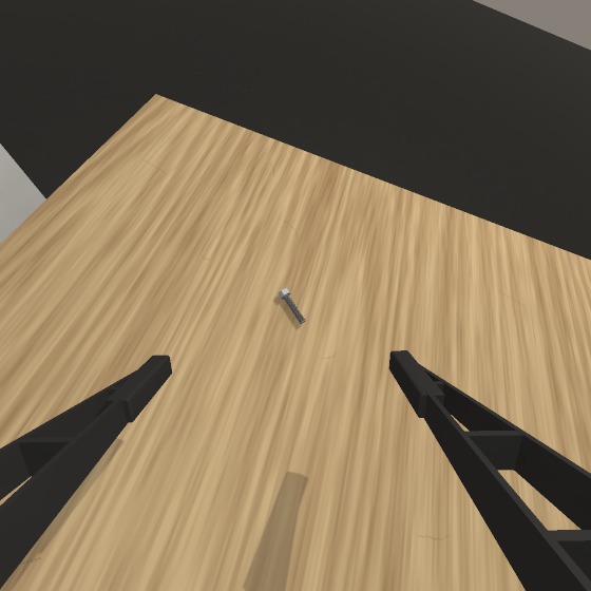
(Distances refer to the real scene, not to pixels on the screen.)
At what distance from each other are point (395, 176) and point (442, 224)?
127.9 centimetres

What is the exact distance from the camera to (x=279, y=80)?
5.102 feet

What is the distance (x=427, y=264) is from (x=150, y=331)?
0.770 ft

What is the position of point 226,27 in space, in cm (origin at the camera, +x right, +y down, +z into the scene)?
(-42.7, -165.4, 169.1)

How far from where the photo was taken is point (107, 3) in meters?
1.548

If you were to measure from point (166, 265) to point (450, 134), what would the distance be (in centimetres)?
203.8

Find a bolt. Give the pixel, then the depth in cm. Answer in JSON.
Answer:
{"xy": [290, 303], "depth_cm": 20.1}

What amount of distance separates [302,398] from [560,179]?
236.8cm

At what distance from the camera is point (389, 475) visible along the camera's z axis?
0.170m

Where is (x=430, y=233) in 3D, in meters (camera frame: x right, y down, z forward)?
(0.133, -0.061, 0.270)

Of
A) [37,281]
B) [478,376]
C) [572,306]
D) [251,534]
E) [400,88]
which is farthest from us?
[400,88]

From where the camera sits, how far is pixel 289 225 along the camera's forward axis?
0.240 m

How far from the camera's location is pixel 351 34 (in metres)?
2.003

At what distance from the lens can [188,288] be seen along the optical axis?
196mm

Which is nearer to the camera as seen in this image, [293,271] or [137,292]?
[137,292]

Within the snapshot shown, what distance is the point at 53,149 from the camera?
1050mm

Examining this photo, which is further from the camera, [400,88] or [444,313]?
[400,88]

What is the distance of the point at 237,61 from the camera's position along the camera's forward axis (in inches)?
61.26
